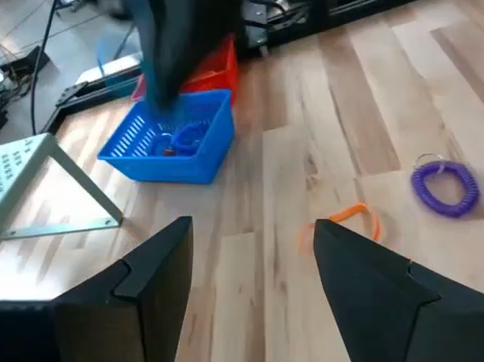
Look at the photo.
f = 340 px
the purple coil near (457, 210) real width - 5.2 cm
camera-to-purple coil near (457, 210) distance - 25.6 cm
